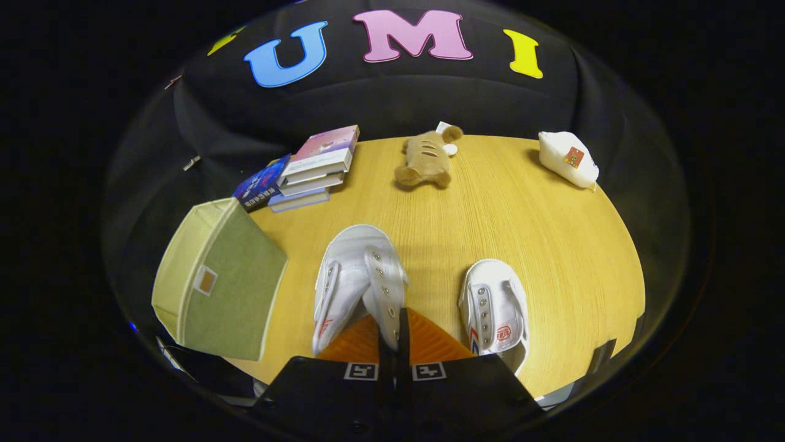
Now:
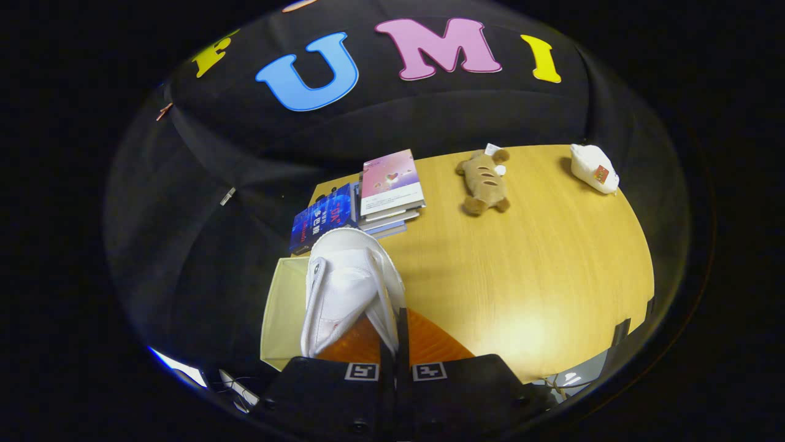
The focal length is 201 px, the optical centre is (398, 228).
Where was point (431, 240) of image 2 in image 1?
[349, 212]
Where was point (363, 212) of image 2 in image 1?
[284, 174]
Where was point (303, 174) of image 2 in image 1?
[262, 149]
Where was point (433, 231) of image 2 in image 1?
[355, 201]
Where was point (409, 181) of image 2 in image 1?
[339, 147]
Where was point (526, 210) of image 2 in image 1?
[472, 189]
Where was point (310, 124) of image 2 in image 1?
[275, 100]
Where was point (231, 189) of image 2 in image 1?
[196, 157]
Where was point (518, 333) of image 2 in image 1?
hidden
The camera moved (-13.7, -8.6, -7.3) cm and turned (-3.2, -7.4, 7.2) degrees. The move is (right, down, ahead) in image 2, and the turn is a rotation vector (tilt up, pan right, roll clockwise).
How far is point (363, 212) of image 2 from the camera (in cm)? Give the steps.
Same point in image 1: (284, 174)
Lens distortion: too large to triangulate
Depth ≈ 48.0 cm
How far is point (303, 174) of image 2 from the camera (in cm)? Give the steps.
Same point in image 1: (262, 149)
Lens distortion: too large to triangulate
Depth ≈ 79.4 cm
